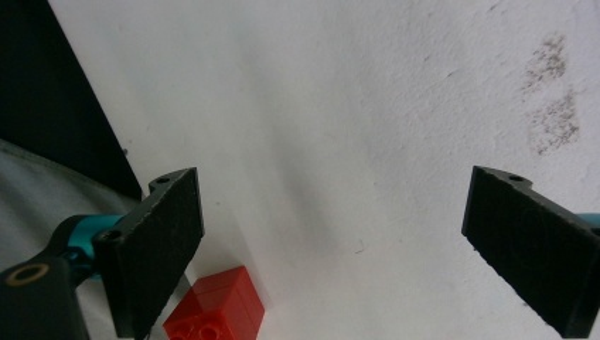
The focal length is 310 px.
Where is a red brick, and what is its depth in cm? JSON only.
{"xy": [215, 315], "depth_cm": 13.6}
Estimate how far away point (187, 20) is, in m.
0.148
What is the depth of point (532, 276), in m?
0.073
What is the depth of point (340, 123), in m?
0.153
